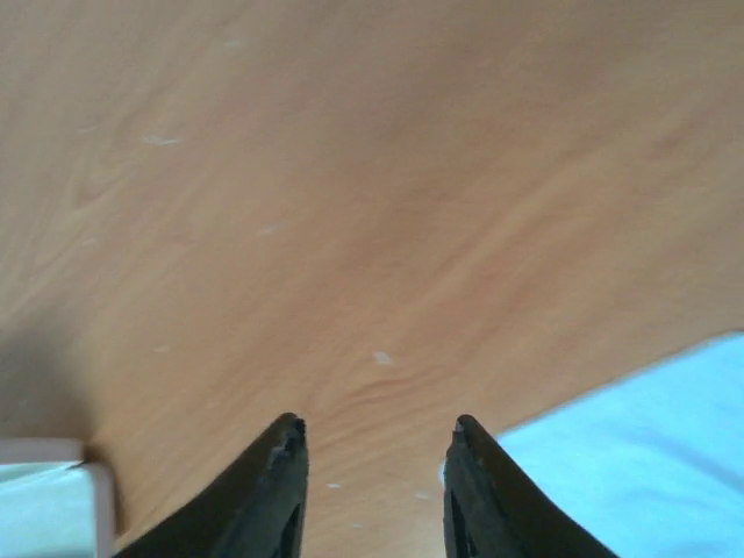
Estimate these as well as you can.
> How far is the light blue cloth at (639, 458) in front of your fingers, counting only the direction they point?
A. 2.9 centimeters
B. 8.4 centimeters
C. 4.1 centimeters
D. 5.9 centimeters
D.
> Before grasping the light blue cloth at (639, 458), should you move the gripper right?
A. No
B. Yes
B.
